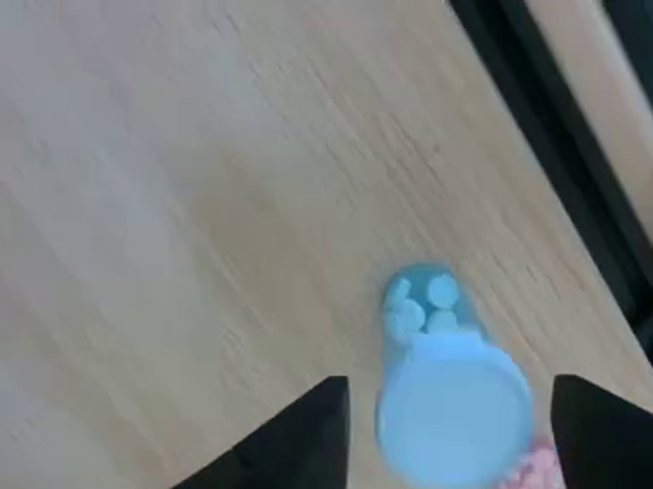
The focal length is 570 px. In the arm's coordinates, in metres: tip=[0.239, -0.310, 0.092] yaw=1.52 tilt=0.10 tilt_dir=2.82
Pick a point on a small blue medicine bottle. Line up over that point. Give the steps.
Small blue medicine bottle: at (450, 392)
Going straight down, the gripper lands at: (465, 405)
Error right in the picture ~ -0.004 m
Error up in the picture ~ 0.009 m
Picture right, in the arm's axes = (cos(yaw), sin(yaw)) = (cos(1.52), sin(1.52)) = (0.051, 0.999)
Picture up, in the arm's axes = (-sin(yaw), cos(yaw)) = (-0.999, 0.051)
Move = error right * picture right + error up * picture up = -0.004 * (0.051, 0.999) + 0.009 * (-0.999, 0.051) = (-0.009, -0.004) m
New position = tip + move = (0.239, -0.310) + (-0.009, -0.004) = (0.230, -0.314) m
Distance to move = sqrt((-0.009)**2 + (-0.004)**2) = 0.010 m
Lined up before the move (within 0.02 m)? 0.010 < 0.02, so yes
